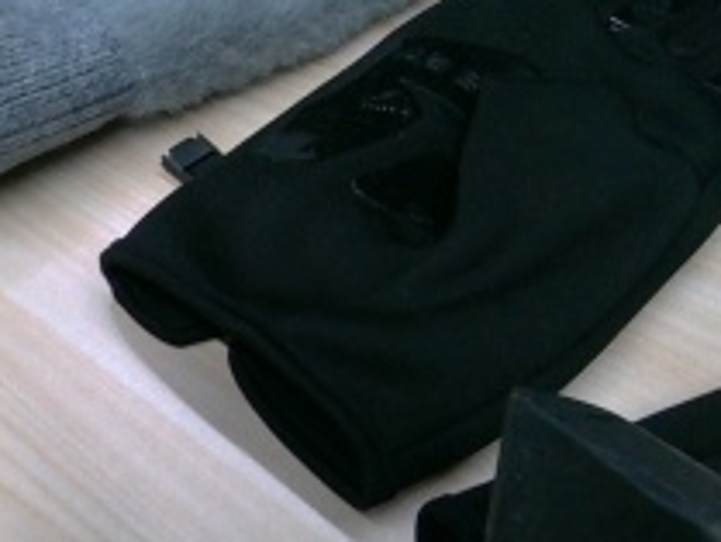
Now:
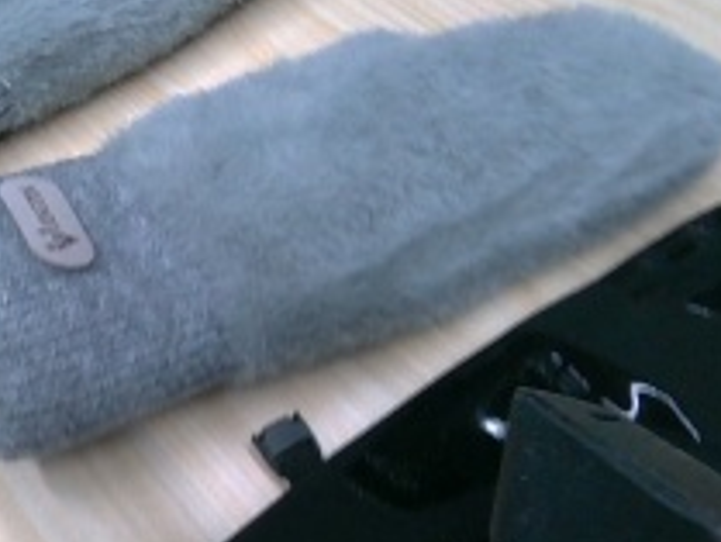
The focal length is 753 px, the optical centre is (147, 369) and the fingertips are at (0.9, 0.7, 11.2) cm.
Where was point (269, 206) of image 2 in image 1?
out of view
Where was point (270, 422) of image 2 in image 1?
[175, 145]
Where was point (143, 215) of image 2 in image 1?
out of view
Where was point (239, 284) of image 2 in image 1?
[125, 7]
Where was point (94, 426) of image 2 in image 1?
[7, 138]
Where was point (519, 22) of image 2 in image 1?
out of view
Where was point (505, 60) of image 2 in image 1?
out of view
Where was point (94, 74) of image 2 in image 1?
out of view
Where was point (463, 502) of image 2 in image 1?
[358, 153]
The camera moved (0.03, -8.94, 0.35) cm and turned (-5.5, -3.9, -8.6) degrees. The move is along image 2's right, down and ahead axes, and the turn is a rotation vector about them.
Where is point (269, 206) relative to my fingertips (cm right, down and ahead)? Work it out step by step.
In image 1: out of view, so can't triangulate
Depth ≈ 18.8 cm
Right of the camera = (x - centre x) * depth / focal length = (269 - 147) * 18.8 / 753 = 3.0 cm
Down from the camera = (y - centre y) * depth / focal length = (206 - 369) * 18.8 / 753 = -4.1 cm
Offset = (right, down, depth) - fingertips = (3.0, -4.1, 18.8) - (0.9, 0.7, 11.2) = (2.1, -4.8, 7.6) cm
Between the fingers? no
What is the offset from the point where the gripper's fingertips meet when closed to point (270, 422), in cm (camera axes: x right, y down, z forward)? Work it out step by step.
In image 1: (175, 145)
Lens distortion: small
Corrected for the turn = (175, 145) rotated by (5.5, 3.9, 8.6) degrees = (268, 73)
Shift in y = 73 - 422 = -349 px
Pixels from centre = 73 - 369 = -296 px
Depth = (focal length * move down - pixels from centre * move ahead) / shift = (753 * (-8.94) - (-296) * 0.35) / (-349) = (-6731.82 - (-103.6)) / (-349) = -6628.22 / (-349) = 19.0 cm
Right of the camera = (x - centre x) * depth / focal length = (270 - 147) * 19.0 / 753 = 3.1 cm
Down from the camera = (y - centre y) * depth / focal length = (422 - 369) * 19.0 / 753 = 1.3 cm
Offset = (right, down, depth) - fingertips = (3.1, 1.3, 19.0) - (0.9, 0.7, 11.2) = (2.2, 0.6, 7.8) cm
Between the fingers? no
